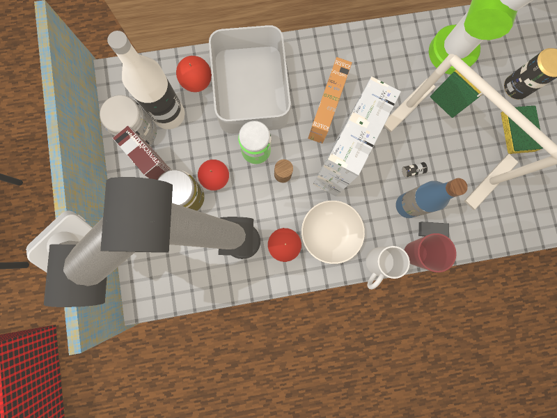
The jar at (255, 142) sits 76.1 cm from the camera.
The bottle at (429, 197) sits 70.0 cm from the camera.
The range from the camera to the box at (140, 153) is 69.4 cm.
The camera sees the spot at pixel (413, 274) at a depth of 168.8 cm.
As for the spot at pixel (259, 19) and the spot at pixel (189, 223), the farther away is the spot at pixel (259, 19).
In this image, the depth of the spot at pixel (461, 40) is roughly 81.9 cm.
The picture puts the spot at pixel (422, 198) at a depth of 71.7 cm.
